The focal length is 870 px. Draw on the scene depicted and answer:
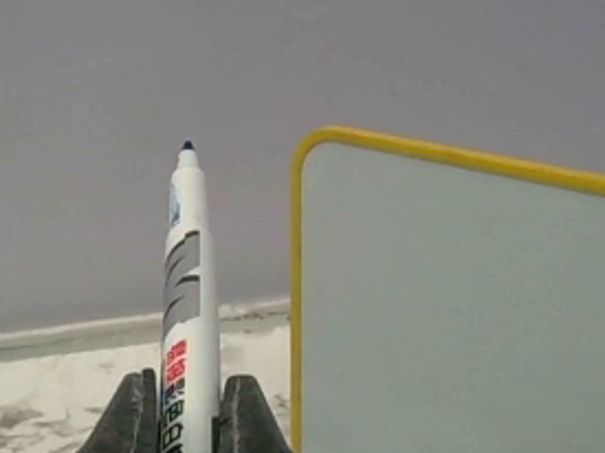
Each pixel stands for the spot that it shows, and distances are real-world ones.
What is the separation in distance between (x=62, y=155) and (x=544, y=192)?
46.1 cm

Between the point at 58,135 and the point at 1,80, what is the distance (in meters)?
0.060

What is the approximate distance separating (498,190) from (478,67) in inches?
11.91

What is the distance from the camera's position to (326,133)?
38.9 centimetres

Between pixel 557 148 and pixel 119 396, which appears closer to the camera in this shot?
pixel 119 396

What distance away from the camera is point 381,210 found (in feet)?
1.235

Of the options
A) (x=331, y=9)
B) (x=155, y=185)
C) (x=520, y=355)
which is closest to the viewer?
(x=520, y=355)

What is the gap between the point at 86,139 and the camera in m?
0.676

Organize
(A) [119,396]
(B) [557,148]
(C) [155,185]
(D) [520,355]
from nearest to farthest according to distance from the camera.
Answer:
(A) [119,396] → (D) [520,355] → (B) [557,148] → (C) [155,185]

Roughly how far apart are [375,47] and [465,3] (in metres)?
0.066

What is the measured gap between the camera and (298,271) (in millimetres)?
422

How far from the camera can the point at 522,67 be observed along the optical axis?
0.614 m

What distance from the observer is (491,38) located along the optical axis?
23.76 inches

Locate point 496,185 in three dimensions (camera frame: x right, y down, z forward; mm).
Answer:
(73, -15, 334)

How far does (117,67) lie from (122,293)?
224 mm

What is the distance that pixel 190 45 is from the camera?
0.622 metres

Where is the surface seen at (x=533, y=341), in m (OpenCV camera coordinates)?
(0.089, 0.045, 0.338)

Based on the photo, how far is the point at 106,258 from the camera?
747 mm

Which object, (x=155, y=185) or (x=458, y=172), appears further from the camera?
(x=155, y=185)

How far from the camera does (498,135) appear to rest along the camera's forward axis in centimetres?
64.8

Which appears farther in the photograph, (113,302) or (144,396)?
(113,302)

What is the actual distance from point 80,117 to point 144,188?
77mm

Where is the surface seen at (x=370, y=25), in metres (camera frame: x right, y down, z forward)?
(0.045, -0.137, 0.604)
